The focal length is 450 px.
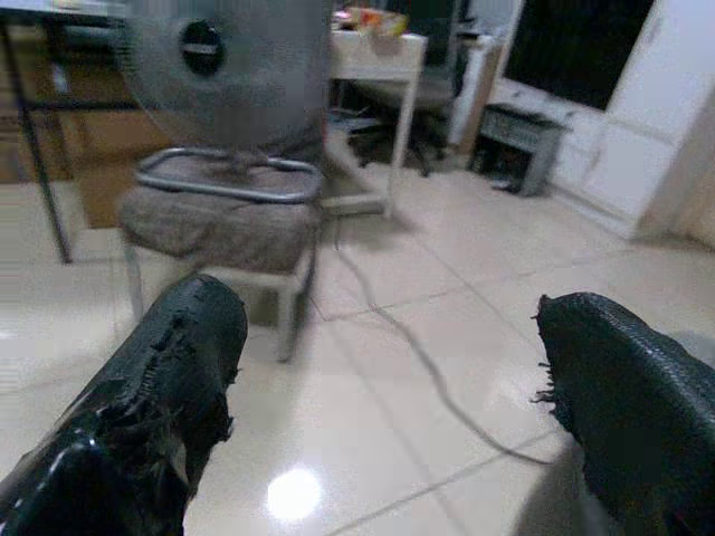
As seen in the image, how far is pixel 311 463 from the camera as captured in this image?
94.2 centimetres

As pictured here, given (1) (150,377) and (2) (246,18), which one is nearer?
(1) (150,377)

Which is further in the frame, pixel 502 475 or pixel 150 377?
pixel 502 475

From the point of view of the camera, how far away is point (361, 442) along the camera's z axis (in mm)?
996

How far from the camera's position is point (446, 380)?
118.8 centimetres

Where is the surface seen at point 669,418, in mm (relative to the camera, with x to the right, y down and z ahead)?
(43, 22, 64)

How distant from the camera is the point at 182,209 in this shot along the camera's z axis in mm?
940

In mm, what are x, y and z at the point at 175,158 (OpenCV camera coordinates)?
(-450, -260, 1145)

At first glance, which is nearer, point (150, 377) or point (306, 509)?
point (150, 377)

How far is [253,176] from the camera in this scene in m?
1.098

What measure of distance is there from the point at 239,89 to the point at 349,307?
711 millimetres

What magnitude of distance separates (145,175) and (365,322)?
69.7cm

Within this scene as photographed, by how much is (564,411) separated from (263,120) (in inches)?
38.39

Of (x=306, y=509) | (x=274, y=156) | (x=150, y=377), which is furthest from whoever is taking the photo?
(x=274, y=156)

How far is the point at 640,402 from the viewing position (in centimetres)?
6.9

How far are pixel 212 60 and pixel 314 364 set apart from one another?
0.732 meters

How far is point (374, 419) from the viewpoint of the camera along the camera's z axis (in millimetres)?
1056

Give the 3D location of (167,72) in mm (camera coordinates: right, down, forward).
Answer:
(-373, -376, 906)

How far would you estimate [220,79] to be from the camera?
87.8cm

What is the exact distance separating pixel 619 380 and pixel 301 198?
94.6 centimetres

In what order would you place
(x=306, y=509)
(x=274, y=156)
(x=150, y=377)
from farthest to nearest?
(x=274, y=156), (x=306, y=509), (x=150, y=377)

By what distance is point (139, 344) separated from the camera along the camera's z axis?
70 millimetres

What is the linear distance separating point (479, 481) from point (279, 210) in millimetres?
703
